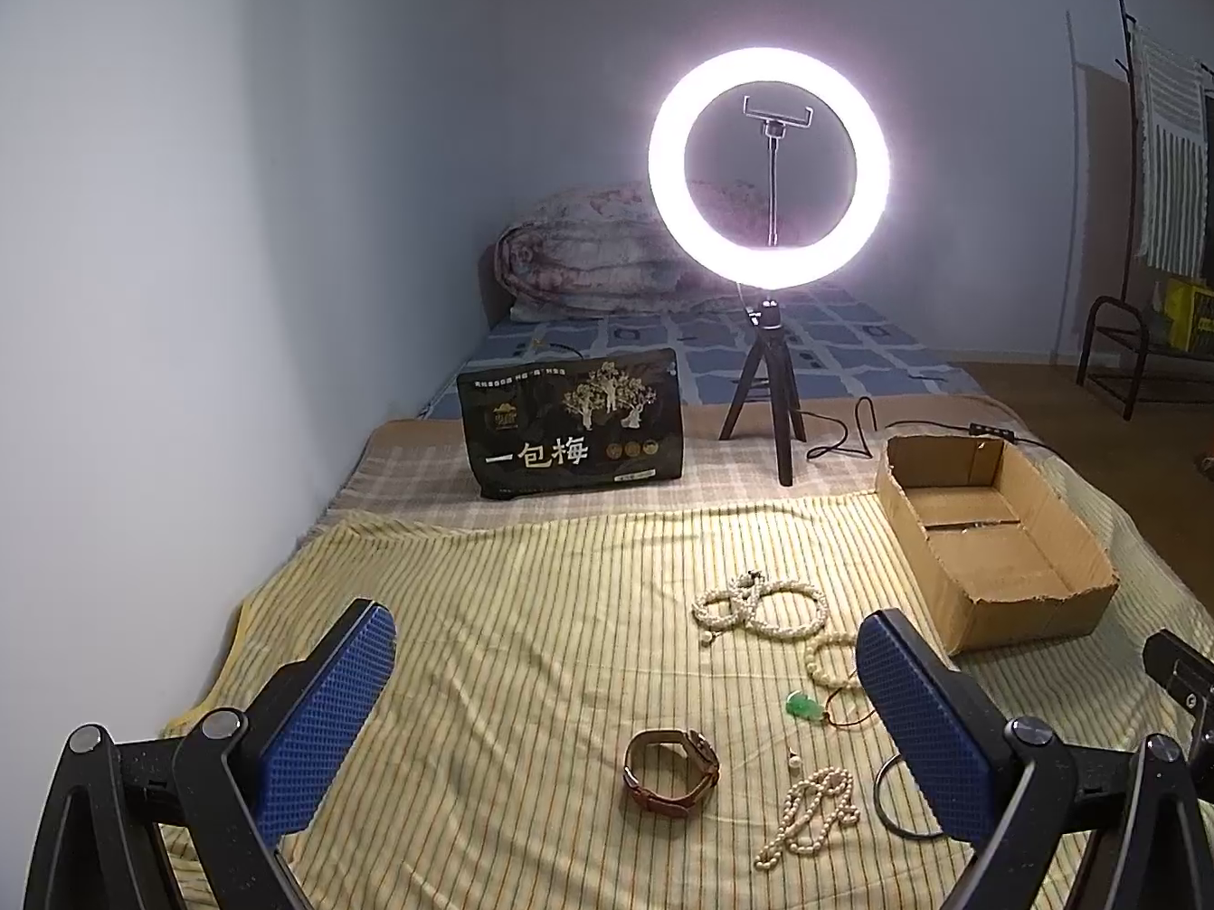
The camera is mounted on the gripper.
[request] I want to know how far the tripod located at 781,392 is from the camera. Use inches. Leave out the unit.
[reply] 24.0
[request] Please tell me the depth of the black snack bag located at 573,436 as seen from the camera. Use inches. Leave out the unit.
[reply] 23.6
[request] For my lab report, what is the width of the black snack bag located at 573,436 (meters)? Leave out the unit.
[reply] 0.143
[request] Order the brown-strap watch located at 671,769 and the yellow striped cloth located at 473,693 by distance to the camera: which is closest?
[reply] brown-strap watch
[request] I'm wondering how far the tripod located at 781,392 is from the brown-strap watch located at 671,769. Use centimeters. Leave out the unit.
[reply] 42.6
